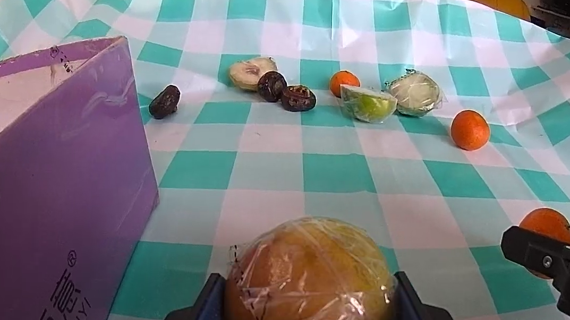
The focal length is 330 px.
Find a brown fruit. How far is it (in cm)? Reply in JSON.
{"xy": [309, 293], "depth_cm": 9.5}
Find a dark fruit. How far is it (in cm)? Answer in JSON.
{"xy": [164, 104], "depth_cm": 32.3}
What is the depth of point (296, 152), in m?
0.293
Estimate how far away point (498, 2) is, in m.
1.167
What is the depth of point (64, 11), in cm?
29.4
